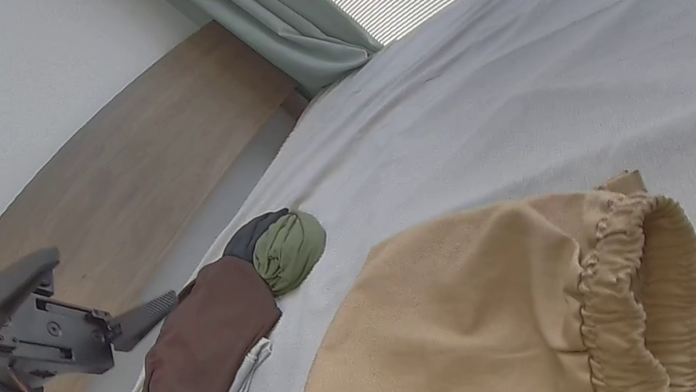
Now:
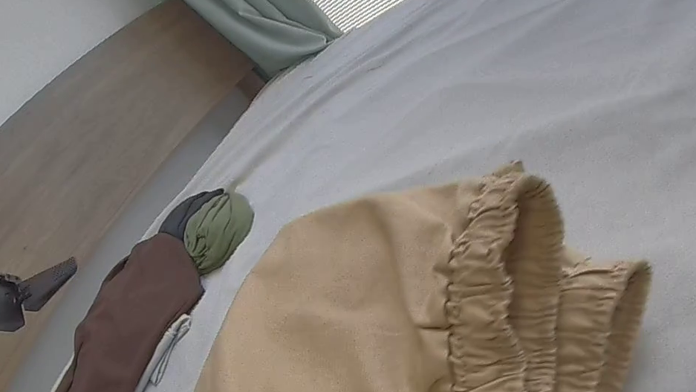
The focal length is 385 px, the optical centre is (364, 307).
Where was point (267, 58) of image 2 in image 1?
[308, 76]
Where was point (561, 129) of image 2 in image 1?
[664, 135]
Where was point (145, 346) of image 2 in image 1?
[224, 373]
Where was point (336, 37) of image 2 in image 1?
[377, 51]
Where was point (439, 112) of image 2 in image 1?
[521, 120]
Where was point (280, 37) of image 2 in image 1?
[320, 54]
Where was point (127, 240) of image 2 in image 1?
[187, 264]
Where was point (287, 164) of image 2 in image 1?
[355, 180]
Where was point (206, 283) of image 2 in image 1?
[283, 305]
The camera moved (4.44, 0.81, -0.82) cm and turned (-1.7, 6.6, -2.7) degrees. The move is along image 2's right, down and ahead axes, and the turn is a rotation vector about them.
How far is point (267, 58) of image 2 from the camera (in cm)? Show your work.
Match in image 1: (308, 76)
Lens distortion: too large to triangulate
Depth by eye ≈ 113.9 cm
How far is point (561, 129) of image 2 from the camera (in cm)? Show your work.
Match in image 1: (664, 135)
Lens distortion: too large to triangulate
Depth by eye ≈ 21.9 cm
